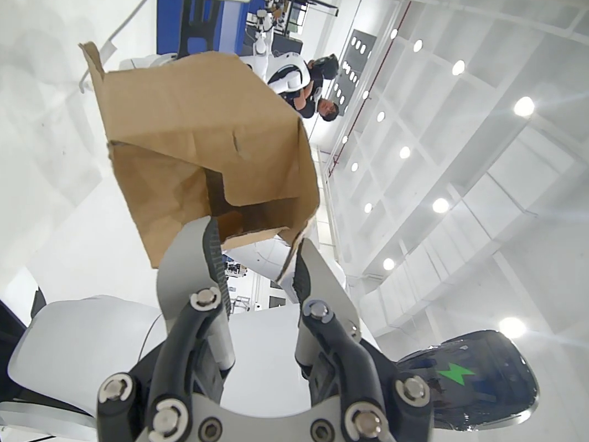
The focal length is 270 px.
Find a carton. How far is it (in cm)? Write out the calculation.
Location: (197, 129)
Opposite edges: (111, 164), (298, 114)
Size in the image = sqrt((298 - 111)**2 + (164 - 114)**2) = 194 px
Actual size ~ 8.2 cm
Distance = focal length * actual size / size in the image = 270 * 8.2 / 194 = 11.4 cm
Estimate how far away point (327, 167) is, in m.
8.210
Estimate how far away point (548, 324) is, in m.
3.189
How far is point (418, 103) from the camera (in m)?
5.081
